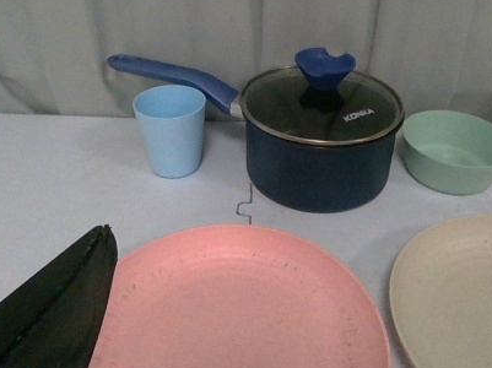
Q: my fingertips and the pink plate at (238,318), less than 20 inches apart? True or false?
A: true
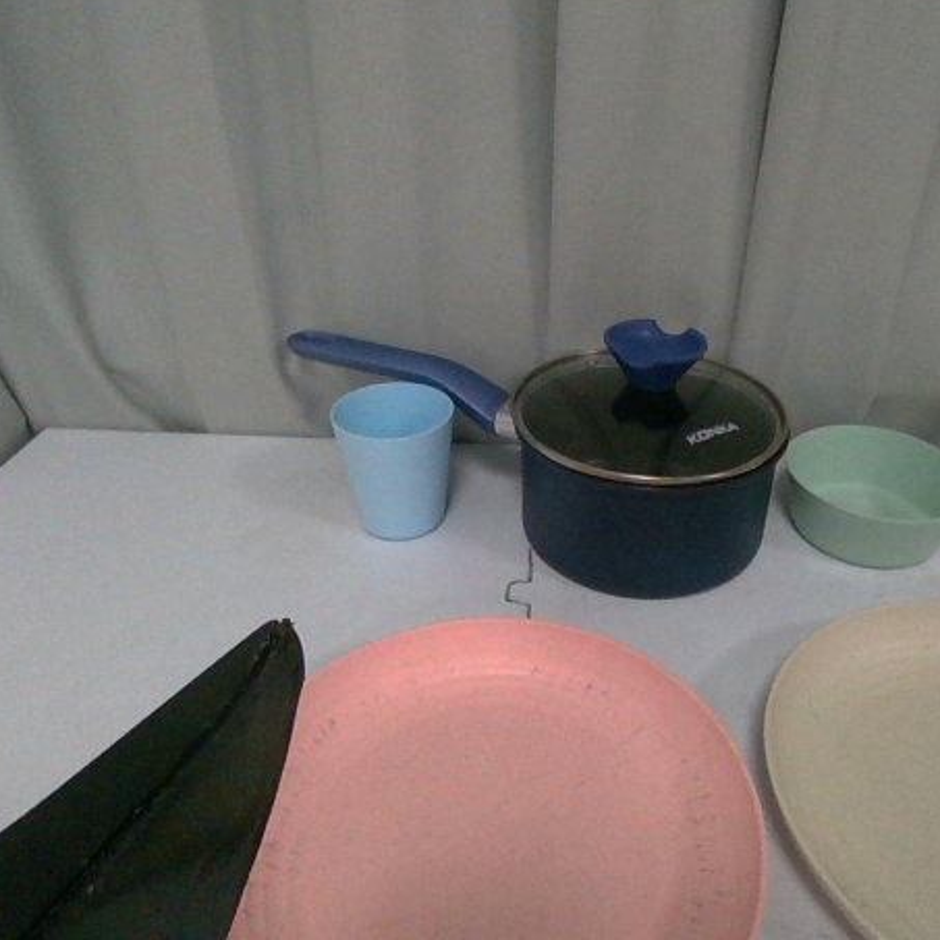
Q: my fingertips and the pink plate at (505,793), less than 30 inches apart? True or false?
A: true
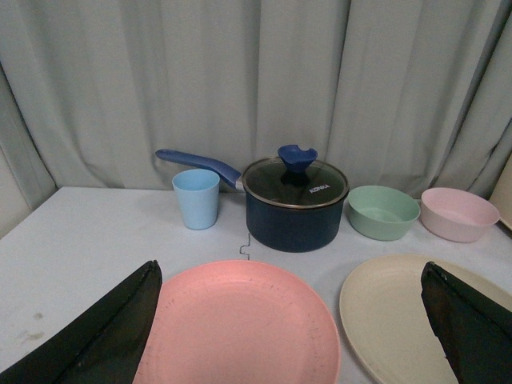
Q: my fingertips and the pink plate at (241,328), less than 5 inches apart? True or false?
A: false
